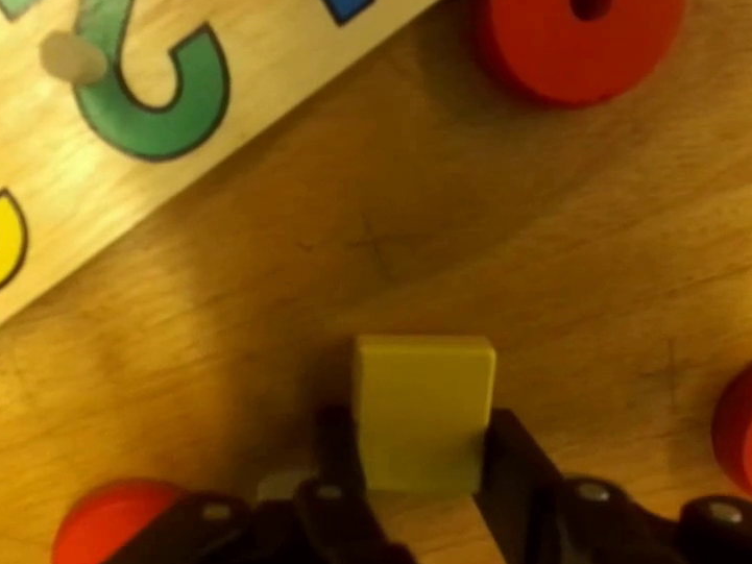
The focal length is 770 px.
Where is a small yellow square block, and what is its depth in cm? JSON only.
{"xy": [422, 405], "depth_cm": 15.4}
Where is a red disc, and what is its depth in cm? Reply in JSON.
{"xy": [121, 507], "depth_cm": 16.7}
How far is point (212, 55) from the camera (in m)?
0.132
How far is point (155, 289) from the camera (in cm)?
15.8
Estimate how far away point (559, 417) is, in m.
0.173
